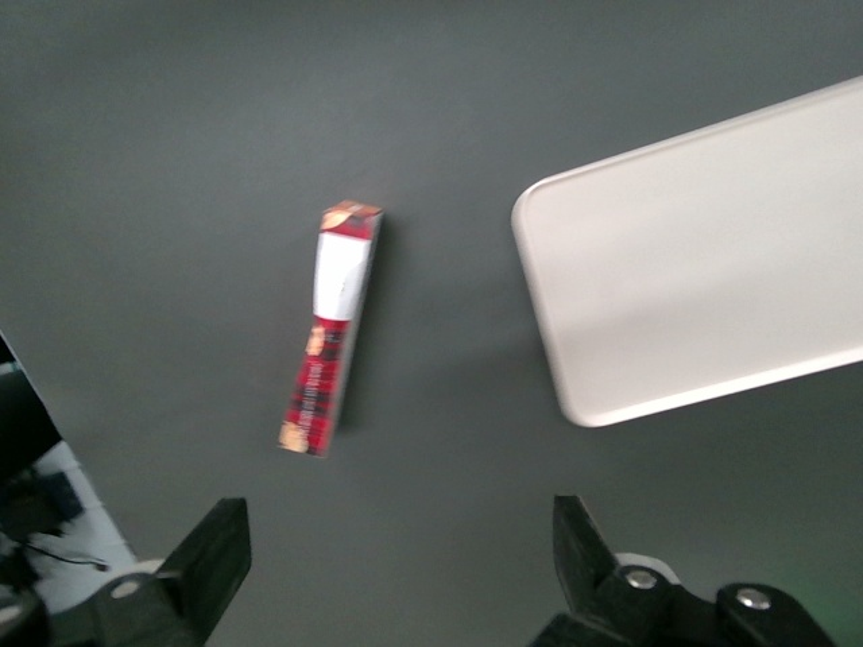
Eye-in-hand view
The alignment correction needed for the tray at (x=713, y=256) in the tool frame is 27 cm right and 7 cm up.
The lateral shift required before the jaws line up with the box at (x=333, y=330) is 7 cm left.
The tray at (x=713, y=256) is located 42 cm from the end effector's fingertips.
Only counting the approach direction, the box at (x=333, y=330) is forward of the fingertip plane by 27 cm.
